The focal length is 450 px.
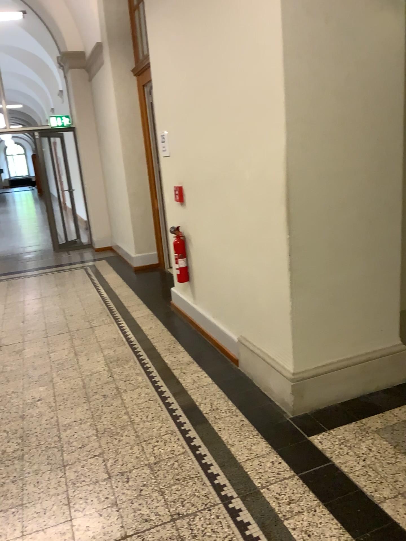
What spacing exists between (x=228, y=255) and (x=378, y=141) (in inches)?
47.4

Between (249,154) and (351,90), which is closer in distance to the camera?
(351,90)

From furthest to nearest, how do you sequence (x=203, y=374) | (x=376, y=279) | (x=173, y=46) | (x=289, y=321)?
(x=173, y=46) → (x=203, y=374) → (x=376, y=279) → (x=289, y=321)

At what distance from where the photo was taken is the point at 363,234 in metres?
2.57

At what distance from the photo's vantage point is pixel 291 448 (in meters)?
2.29

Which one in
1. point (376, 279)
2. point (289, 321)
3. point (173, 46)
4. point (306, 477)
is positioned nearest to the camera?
point (306, 477)

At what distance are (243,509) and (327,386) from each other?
0.99 metres

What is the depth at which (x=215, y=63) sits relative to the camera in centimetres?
282

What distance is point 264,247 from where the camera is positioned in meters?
2.61

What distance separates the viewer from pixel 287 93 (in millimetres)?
2201

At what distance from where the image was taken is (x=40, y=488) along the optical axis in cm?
217

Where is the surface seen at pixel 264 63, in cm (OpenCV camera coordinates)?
(31, -105, 230)

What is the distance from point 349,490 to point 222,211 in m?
1.86

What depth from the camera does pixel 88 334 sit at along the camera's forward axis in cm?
411

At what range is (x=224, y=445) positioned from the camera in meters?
2.35

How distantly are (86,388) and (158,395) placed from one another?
0.54 metres

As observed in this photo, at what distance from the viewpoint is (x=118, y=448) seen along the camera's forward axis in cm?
242

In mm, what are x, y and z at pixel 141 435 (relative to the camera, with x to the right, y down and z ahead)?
(-348, 931, 2512)

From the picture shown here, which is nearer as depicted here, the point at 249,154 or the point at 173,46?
the point at 249,154

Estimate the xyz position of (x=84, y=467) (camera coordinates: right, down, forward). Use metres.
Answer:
(-0.61, 1.01, 2.29)

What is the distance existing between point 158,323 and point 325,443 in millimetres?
2223

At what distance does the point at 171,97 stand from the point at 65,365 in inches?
92.5
